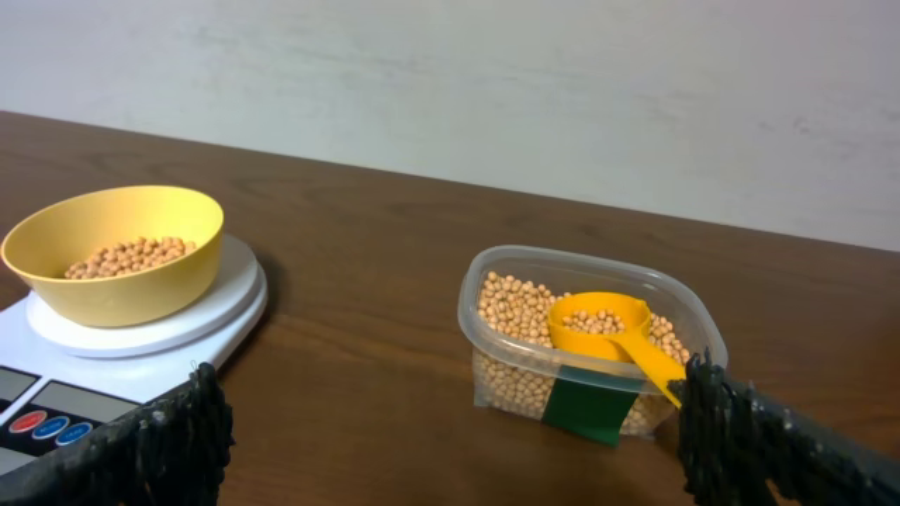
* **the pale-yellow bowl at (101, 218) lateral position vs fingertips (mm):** 245 left
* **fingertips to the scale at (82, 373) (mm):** 282
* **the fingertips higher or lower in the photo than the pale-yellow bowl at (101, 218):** lower
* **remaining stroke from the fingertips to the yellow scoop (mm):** 146
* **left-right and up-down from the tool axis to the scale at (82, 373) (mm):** 219 left; 108 down
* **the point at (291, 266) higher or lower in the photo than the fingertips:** higher
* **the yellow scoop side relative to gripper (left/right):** right
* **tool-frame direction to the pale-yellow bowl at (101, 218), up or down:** down
